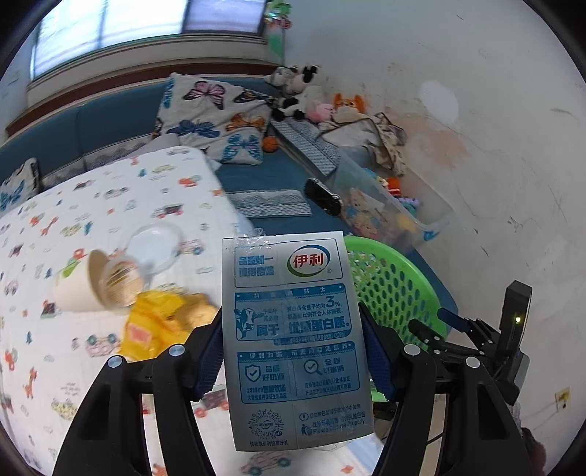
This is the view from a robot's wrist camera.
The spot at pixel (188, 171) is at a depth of 15 inches.
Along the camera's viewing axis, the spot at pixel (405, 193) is 34 inches out.
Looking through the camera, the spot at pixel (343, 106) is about 35 inches away.
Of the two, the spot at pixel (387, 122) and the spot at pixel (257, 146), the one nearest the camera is the spot at pixel (387, 122).
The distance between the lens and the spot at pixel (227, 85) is 34 inches.
